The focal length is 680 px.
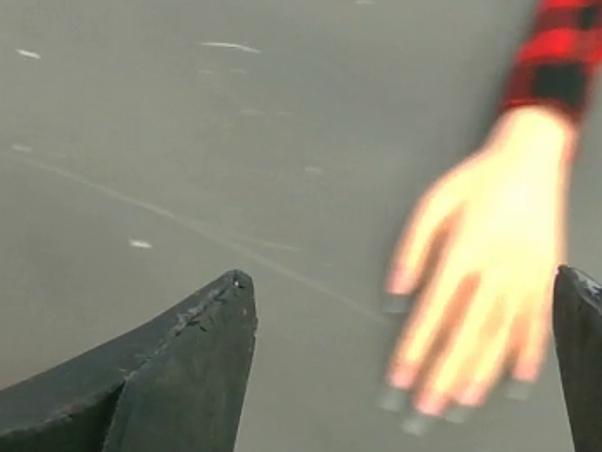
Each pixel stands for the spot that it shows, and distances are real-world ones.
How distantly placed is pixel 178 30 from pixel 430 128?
0.665ft

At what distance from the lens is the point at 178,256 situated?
393 mm

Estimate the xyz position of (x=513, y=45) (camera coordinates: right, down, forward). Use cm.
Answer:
(16.8, -14.4, 51.5)

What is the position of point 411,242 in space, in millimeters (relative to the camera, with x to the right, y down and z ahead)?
(62, 9, 376)

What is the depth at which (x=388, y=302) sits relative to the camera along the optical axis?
37.4cm

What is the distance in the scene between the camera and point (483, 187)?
0.38m

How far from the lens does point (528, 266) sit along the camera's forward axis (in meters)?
0.36

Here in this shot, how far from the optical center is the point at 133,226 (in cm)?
40.5

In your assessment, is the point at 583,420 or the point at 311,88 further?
the point at 311,88

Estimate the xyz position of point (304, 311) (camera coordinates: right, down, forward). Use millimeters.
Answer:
(3, 46, 372)

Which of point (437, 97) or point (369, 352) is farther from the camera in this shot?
point (437, 97)

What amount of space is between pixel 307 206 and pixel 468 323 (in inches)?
4.92

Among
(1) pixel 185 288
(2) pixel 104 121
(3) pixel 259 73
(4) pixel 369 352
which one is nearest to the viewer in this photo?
(4) pixel 369 352

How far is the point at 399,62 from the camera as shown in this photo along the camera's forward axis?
49.7 cm

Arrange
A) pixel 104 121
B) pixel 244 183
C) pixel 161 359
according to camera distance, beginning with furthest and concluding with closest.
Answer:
pixel 104 121 > pixel 244 183 > pixel 161 359

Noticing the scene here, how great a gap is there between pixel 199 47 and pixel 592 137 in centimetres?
29.2

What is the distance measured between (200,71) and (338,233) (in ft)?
0.55

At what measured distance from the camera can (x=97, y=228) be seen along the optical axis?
15.89 inches

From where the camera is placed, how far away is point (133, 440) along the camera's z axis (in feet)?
0.31

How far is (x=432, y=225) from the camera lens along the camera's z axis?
14.89 inches

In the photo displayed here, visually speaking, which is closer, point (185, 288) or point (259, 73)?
point (185, 288)
